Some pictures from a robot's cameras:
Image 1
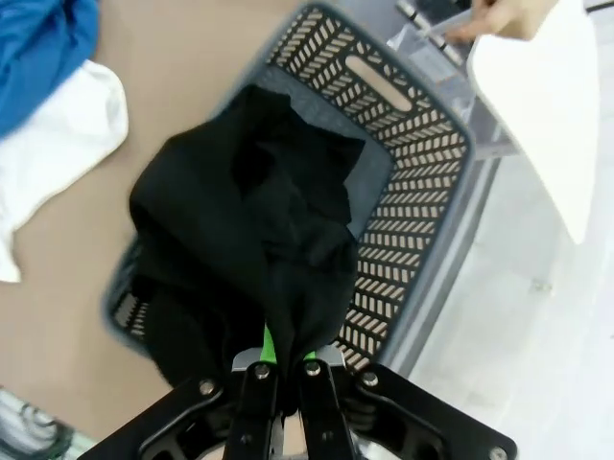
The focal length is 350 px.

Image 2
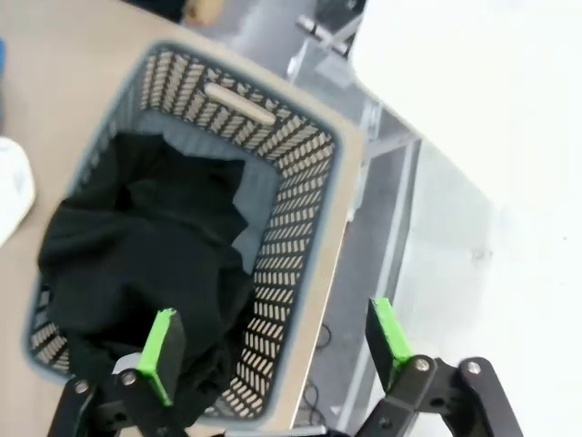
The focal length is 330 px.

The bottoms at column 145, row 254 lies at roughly 0.196 m from the camera.
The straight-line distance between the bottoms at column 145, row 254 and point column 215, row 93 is 0.195 m.
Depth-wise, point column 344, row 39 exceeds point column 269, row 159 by 1.243 m.
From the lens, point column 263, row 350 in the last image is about 0.305 m away.
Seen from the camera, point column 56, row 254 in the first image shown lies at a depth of 0.268 m.
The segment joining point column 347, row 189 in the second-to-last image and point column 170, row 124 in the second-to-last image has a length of 0.205 m.
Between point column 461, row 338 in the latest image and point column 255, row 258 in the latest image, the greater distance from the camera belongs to point column 461, row 338 in the latest image.
